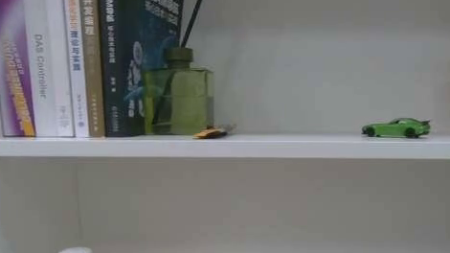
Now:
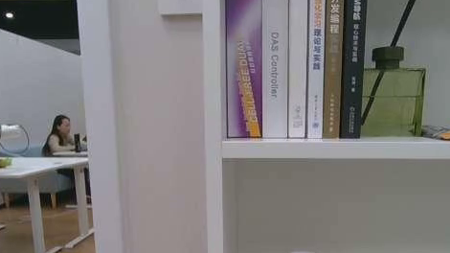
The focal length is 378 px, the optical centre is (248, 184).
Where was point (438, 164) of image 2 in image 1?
[271, 163]
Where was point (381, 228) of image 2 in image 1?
[220, 227]
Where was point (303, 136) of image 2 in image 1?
[71, 135]
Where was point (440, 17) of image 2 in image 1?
[263, 18]
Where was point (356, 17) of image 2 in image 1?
[110, 19]
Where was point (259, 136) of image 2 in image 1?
[33, 135]
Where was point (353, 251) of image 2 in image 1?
[195, 249]
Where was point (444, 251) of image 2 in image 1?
[284, 250]
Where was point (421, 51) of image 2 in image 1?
[247, 51]
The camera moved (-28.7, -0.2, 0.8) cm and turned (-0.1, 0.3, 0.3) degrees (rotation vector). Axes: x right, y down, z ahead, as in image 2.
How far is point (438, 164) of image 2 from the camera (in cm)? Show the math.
Same point in image 1: (271, 163)
Lens distortion: small
With the camera's turn undone = (271, 163) rotated by (0.1, -0.3, -0.3) degrees = (269, 162)
Disparity in x = 269 - 438 = -169 px
Pixels from centre = 269 - 248 = 21 px
Depth = (focal length * move right - pixels from centre * move ahead) / disparity = (378 * (-28.7) - 21 * 0.8) / (-169) = (-10848.6 - 16.8) / (-169) = -10865.4 / (-169) = 64.3 cm
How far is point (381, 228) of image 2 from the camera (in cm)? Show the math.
Same point in image 1: (220, 227)
Lens distortion: small
With the camera's turn undone = (220, 227) rotated by (0.1, -0.3, -0.3) degrees = (218, 227)
Disparity in x = 218 - 381 = -163 px
Pixels from centre = 218 - 248 = -30 px
Depth = (focal length * move right - pixels from centre * move ahead) / disparity = (378 * (-28.7) - (-30) * 0.8) / (-163) = (-10848.6 - (-24)) / (-163) = -10824.6 / (-163) = 66.4 cm
